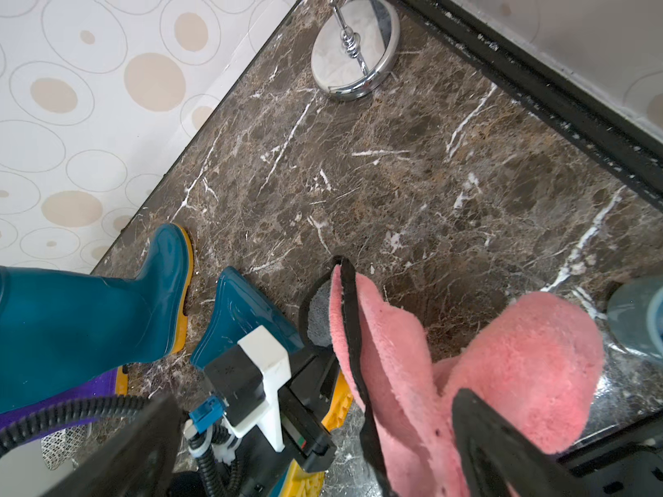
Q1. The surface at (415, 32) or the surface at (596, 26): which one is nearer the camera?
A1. Looking at the surface at (415, 32) and the surface at (596, 26), what sits nearer the lens is the surface at (596, 26).

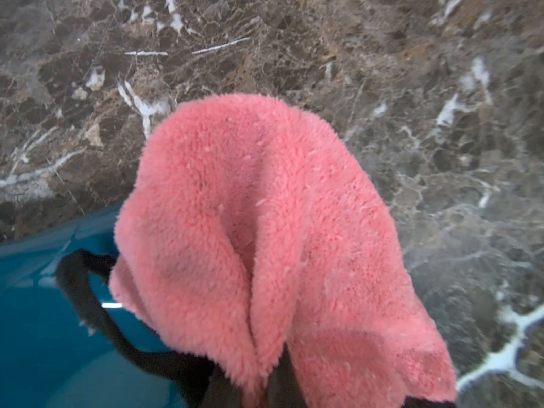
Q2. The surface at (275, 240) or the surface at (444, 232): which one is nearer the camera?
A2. Looking at the surface at (275, 240) and the surface at (444, 232), what sits nearer the lens is the surface at (275, 240).

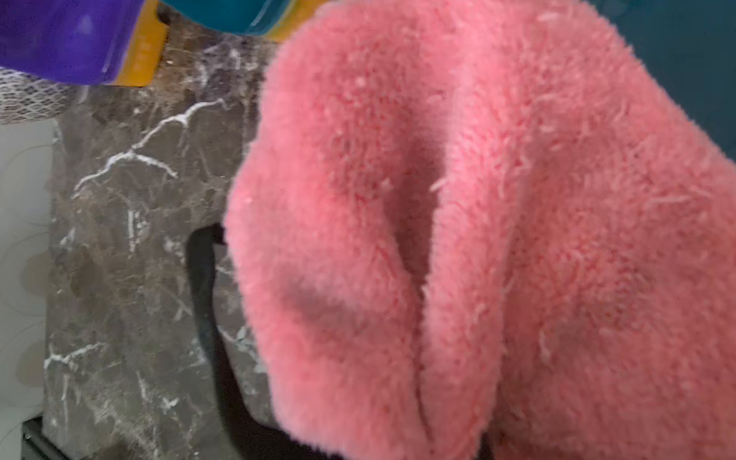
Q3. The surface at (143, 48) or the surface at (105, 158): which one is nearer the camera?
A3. Looking at the surface at (143, 48) and the surface at (105, 158), what sits nearer the lens is the surface at (143, 48).

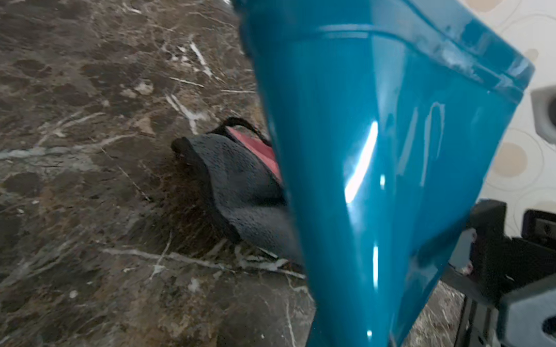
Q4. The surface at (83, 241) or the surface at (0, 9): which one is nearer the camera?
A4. Looking at the surface at (83, 241) and the surface at (0, 9), what sits nearer the lens is the surface at (83, 241).

